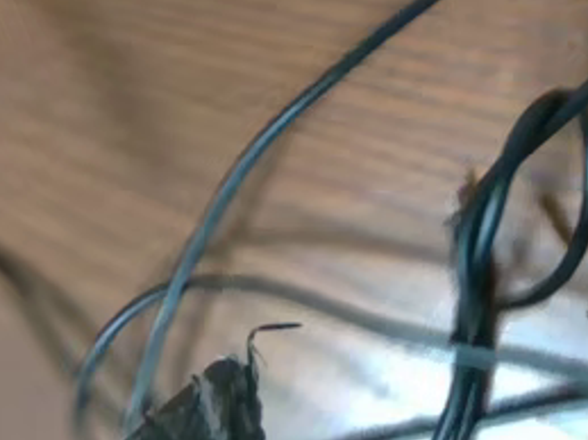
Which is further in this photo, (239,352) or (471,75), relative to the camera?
(239,352)

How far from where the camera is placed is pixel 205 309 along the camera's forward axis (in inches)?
10.41

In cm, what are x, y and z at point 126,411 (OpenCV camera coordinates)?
(-5.9, 6.9, 28.8)

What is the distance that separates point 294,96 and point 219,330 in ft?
0.278

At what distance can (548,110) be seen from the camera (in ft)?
0.643

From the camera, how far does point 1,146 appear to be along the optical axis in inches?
11.97

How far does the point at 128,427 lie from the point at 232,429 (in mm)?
208

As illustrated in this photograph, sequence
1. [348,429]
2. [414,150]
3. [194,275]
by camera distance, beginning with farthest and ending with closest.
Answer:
[194,275] → [348,429] → [414,150]

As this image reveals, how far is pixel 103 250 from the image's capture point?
28.4 centimetres

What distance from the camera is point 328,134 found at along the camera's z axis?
0.761ft

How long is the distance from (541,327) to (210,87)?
0.132m

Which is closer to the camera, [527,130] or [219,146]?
[527,130]

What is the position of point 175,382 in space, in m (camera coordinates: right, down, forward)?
(-0.040, 0.057, 0.275)

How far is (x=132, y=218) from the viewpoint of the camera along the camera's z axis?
10.86 inches

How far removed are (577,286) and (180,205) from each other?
0.137 meters

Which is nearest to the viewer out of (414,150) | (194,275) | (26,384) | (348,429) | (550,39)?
(550,39)

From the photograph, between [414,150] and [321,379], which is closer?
[414,150]

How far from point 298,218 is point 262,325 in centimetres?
3.9

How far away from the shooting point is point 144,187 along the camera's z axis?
271 millimetres

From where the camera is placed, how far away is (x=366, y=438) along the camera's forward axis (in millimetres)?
239

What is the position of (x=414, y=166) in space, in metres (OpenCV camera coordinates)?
(0.036, -0.016, 0.219)

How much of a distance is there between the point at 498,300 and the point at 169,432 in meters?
0.147

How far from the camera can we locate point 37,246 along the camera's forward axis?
300 mm
